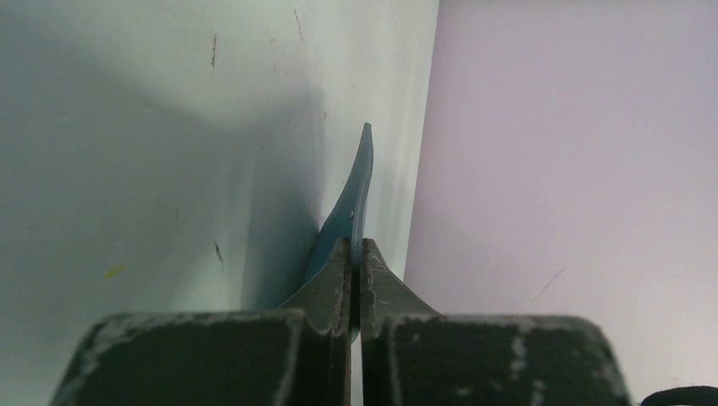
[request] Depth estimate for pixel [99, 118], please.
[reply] approx. 84 millimetres
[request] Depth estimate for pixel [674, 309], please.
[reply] approx. 663 millimetres
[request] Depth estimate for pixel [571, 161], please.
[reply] approx. 719 millimetres
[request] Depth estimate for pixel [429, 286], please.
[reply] approx. 777 millimetres
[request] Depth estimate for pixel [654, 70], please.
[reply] approx. 690 millimetres
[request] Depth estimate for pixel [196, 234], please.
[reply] approx. 122 millimetres
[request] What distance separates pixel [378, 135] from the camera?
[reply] approx. 363 millimetres
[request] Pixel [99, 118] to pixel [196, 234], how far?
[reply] approx. 49 millimetres
